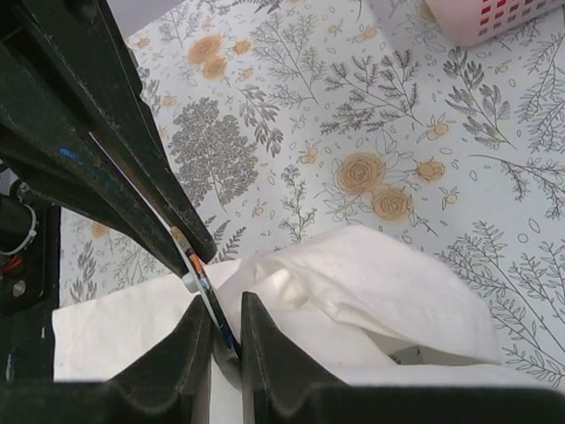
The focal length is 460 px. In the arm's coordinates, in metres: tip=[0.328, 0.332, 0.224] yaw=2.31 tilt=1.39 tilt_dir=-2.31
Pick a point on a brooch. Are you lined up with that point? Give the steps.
Brooch: at (213, 308)
Going straight down, the gripper lands at: (365, 402)
Offset right in the picture ≈ 0.006 m (as if seen from straight overhead; perspective puts the point's pixel left of the landing spot)
Offset up in the picture ≈ -0.010 m (as if seen from straight overhead; perspective puts the point's pixel above the landing spot)
Picture right, in the arm's axes = (cos(yaw), sin(yaw)) = (cos(2.31), sin(2.31)) = (-0.674, 0.739)
Picture up, in the arm's axes = (-sin(yaw), cos(yaw)) = (-0.739, -0.674)
Move = offset right * picture right + offset up * picture up = 0.006 * (-0.674, 0.739) + (-0.010) * (-0.739, -0.674) = (0.003, 0.011) m
Target = tip + move = (0.328, 0.332) + (0.003, 0.011) = (0.331, 0.343) m
Length of the move = sqrt(0.003^2 + 0.011^2) = 0.011 m
Lined up (within 0.02 m)? 0.011 < 0.02, so yes
